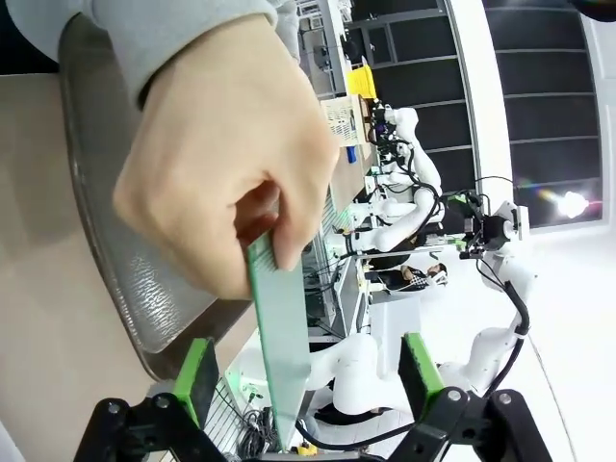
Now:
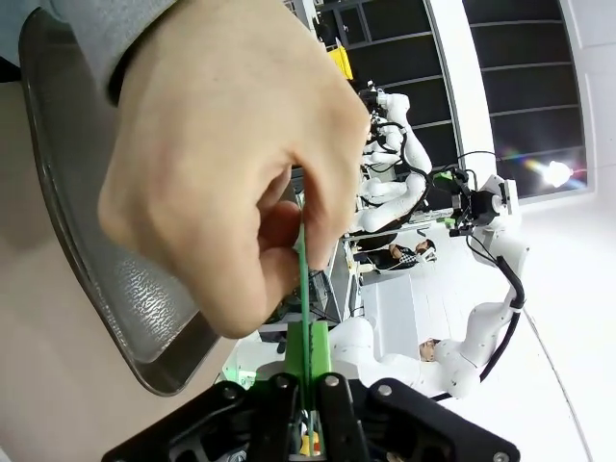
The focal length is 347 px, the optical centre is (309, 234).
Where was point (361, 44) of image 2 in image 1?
[386, 64]
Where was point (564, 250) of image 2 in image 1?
[574, 282]
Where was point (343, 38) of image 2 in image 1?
[369, 57]
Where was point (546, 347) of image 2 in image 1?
[549, 378]
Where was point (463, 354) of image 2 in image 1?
[465, 377]
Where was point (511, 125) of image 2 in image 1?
[530, 154]
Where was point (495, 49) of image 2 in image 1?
[518, 76]
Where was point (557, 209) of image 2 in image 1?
[571, 240]
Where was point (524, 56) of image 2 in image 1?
[546, 84]
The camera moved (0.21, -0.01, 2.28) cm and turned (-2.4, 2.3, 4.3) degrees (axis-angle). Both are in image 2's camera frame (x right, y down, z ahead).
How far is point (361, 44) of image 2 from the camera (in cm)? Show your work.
In image 1: (386, 64)
Lens distortion: too large to triangulate
Depth by eye ~ 546.1 cm
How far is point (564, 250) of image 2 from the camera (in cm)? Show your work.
In image 1: (574, 282)
Lens distortion: too large to triangulate
Depth by eye ~ 380.1 cm
